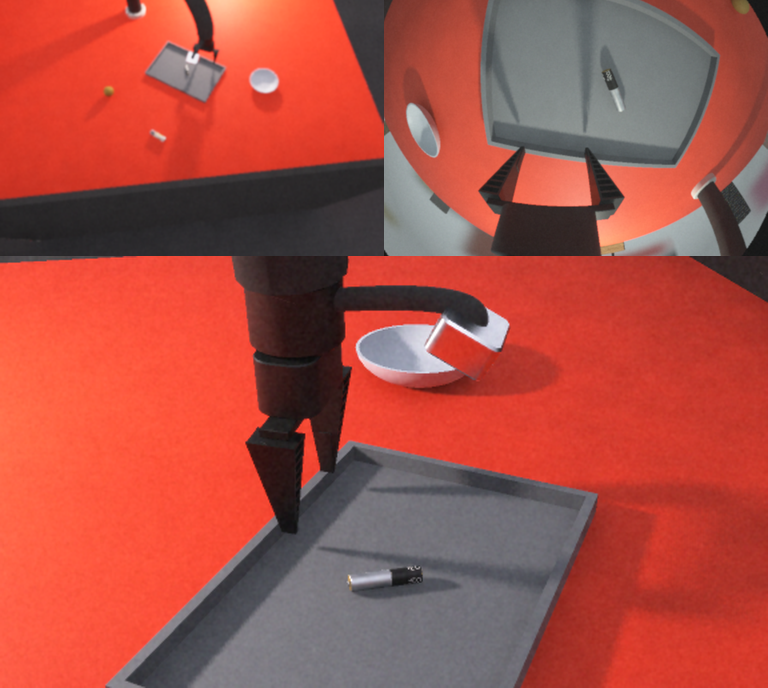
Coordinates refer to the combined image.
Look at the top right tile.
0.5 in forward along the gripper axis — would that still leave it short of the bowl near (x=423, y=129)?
Yes.
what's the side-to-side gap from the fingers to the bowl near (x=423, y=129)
28.5 cm to the left.
